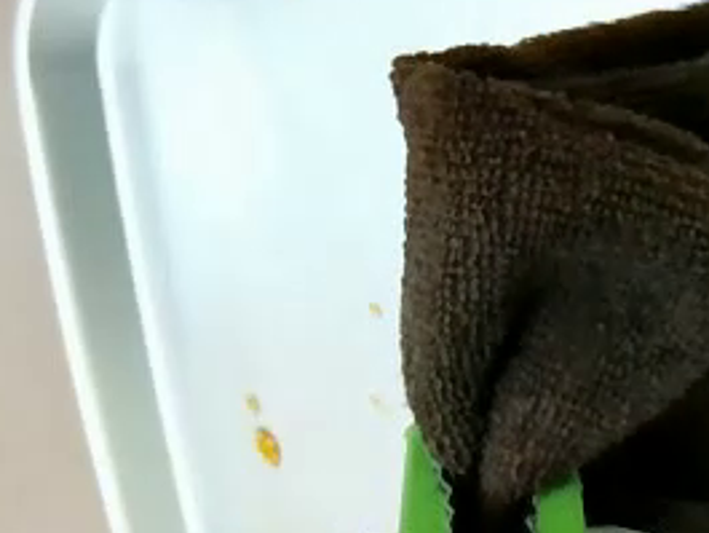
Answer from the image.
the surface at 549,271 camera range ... 0.12 m
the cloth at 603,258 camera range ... 0.12 m
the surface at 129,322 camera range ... 0.35 m
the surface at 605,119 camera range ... 0.12 m
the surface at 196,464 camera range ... 0.36 m
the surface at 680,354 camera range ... 0.12 m
